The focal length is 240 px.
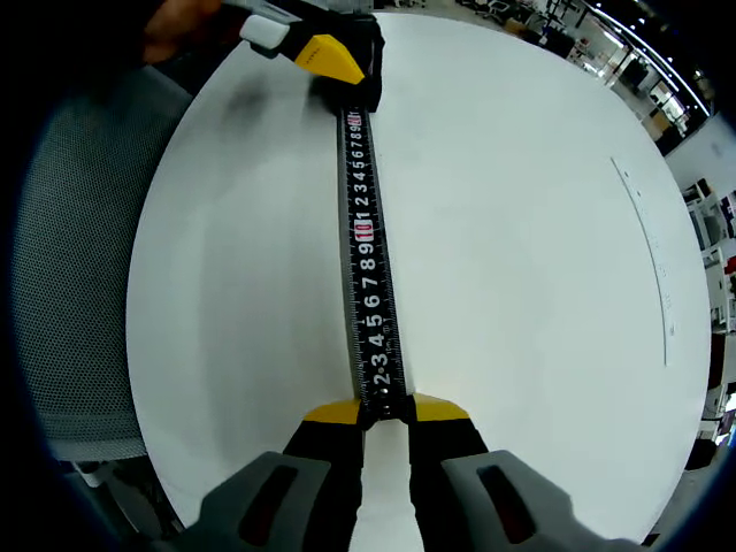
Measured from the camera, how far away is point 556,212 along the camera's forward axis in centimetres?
16.1

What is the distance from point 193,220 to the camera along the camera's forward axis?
0.147m

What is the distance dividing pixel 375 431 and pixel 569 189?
0.858 ft

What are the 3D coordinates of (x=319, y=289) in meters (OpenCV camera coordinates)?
(-0.034, 0.004, 0.139)

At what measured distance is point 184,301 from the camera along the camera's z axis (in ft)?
0.437

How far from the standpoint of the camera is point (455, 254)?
0.483ft

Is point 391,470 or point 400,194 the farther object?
point 400,194

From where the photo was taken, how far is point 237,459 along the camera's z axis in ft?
0.364

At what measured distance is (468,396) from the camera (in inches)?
5.05

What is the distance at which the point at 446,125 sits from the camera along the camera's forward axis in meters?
0.174

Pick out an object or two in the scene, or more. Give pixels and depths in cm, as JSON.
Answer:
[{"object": "blade", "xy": [366, 263], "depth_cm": 12.4}]

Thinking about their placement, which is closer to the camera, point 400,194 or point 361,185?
point 361,185

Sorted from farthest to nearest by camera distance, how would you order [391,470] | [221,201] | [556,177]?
1. [556,177]
2. [221,201]
3. [391,470]

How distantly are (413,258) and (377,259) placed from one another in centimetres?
3.0

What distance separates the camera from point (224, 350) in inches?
5.04

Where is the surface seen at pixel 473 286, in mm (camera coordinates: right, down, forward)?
(59, 3, 143)

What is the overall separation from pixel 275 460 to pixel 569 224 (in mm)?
247

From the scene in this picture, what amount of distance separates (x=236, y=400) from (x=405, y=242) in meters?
0.147
